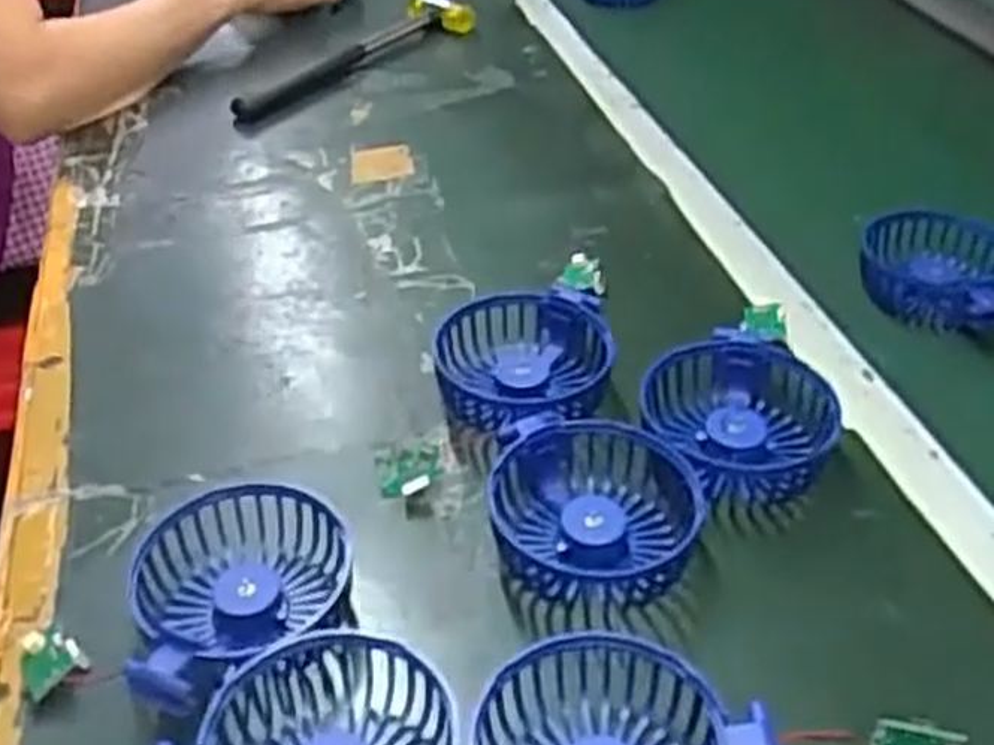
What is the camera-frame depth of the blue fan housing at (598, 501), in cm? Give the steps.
Edges: (489, 511), (707, 511)
Actual size across the line of sight ≈ 9.5 cm
Apparent size = 707 - 489 = 218 px
Focal length ≈ 1150 px
Depth = focal length * actual size / apparent size = 1150 * 9.5 / 218 = 50.1 cm
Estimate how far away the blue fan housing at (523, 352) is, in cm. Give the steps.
Edges: (432, 360), (614, 360)
Actual size across the line of sight ≈ 9.3 cm
Apparent size = 614 - 432 = 182 px
Depth = focal length * actual size / apparent size = 1150 * 9.3 / 182 = 58.8 cm
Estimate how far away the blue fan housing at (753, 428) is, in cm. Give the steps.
Edges: (640, 416), (842, 416)
Actual size across the line of sight ≈ 9.6 cm
Apparent size = 842 - 640 = 202 px
Depth = focal length * actual size / apparent size = 1150 * 9.6 / 202 = 54.7 cm
